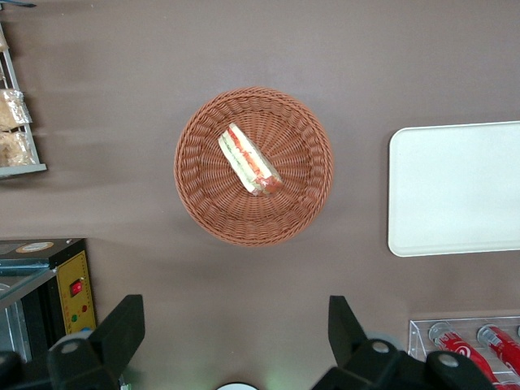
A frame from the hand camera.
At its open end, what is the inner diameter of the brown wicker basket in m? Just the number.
0.275
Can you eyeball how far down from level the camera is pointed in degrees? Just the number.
80
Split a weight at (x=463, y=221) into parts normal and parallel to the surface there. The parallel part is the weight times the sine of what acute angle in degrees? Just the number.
0
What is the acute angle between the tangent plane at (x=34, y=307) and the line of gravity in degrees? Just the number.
87
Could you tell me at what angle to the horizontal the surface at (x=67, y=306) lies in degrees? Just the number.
90
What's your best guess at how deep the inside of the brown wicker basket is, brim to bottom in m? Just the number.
0.045
